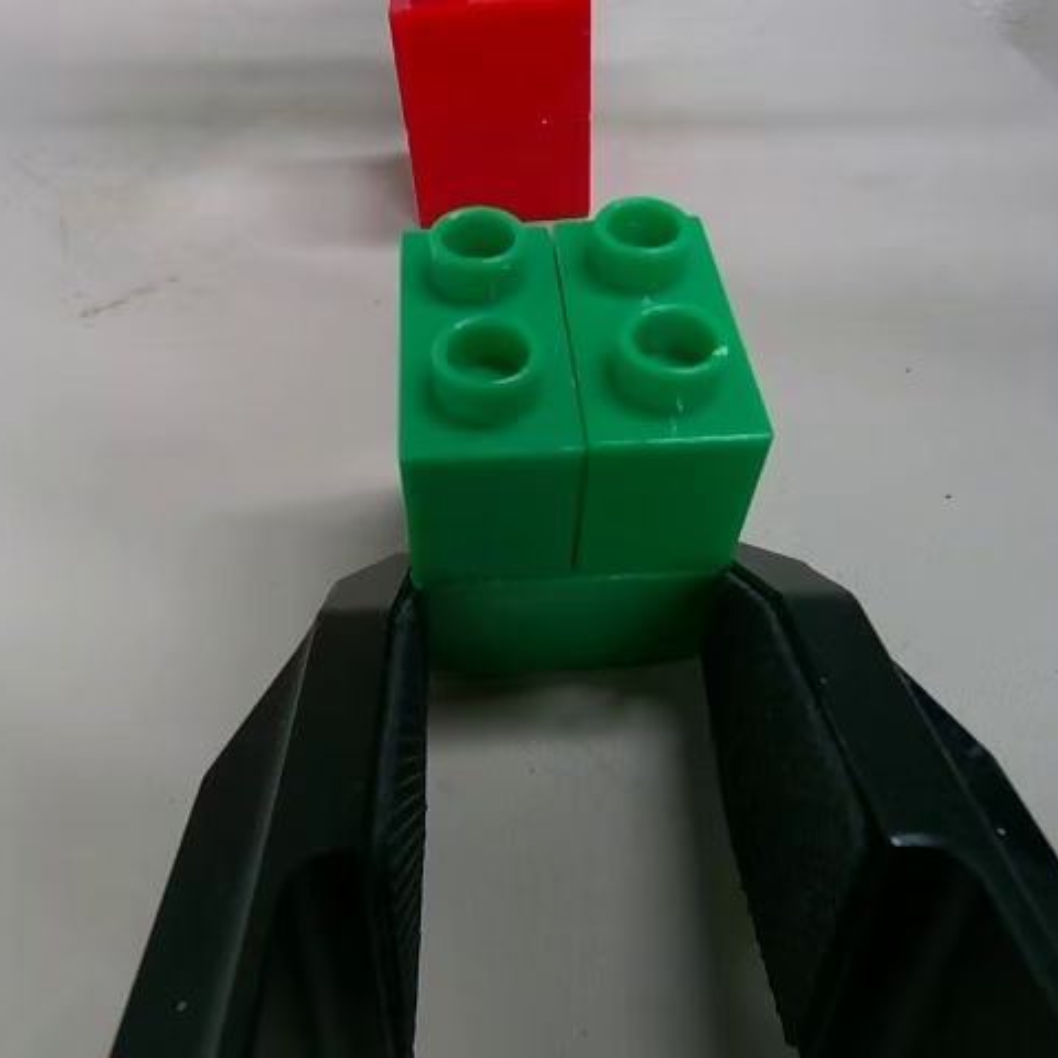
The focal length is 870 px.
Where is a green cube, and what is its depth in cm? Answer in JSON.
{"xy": [490, 413], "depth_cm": 7.9}
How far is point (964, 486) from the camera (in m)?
0.11
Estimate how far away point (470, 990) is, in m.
0.08
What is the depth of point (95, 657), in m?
0.10
